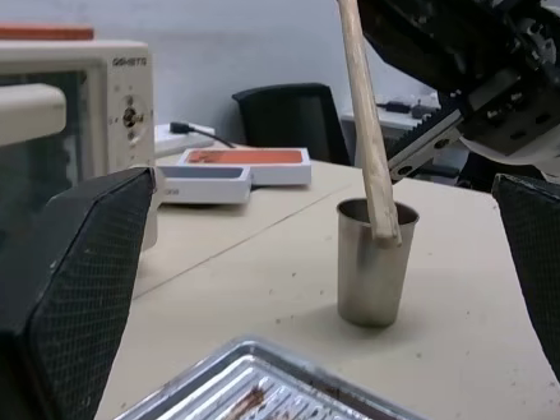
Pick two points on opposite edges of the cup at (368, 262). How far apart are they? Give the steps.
Actual size ~ 5.1 cm
Edge pixels: (338, 262), (407, 262)
Apparent size = 407 - 338 = 69 px
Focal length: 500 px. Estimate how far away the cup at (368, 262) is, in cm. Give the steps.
Depth = focal length * actual size / apparent size = 500 * 5.1 / 69 = 37.0 cm
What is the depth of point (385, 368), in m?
0.332
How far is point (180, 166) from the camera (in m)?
0.633
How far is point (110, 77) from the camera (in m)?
0.341
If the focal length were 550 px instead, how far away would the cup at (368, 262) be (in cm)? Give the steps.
Depth = focal length * actual size / apparent size = 550 * 5.1 / 69 = 40.7 cm
